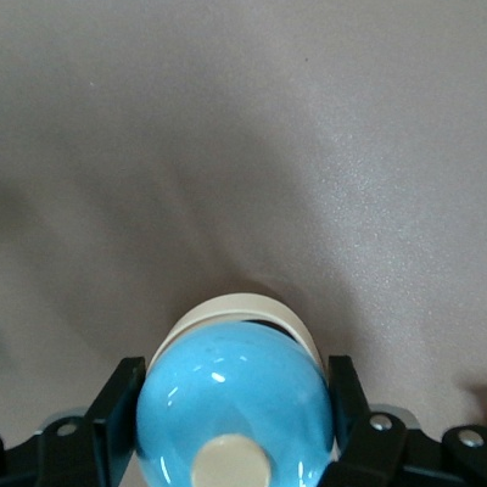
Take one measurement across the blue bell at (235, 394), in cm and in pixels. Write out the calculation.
Actual size: about 5.2 cm
Edge pixels: (140, 394), (328, 394)
Size in pixels = 328 - 140 = 188 px
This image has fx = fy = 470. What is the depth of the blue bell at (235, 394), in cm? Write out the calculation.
Distance = focal length * actual size / size in pixels = 470 * 5.2 / 188 = 13.0 cm
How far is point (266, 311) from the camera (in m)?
0.15
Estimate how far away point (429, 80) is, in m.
0.16
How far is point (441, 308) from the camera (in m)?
0.16
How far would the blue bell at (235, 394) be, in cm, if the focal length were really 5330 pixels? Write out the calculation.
Distance = focal length * actual size / size in pixels = 5330 * 5.2 / 188 = 147.4 cm
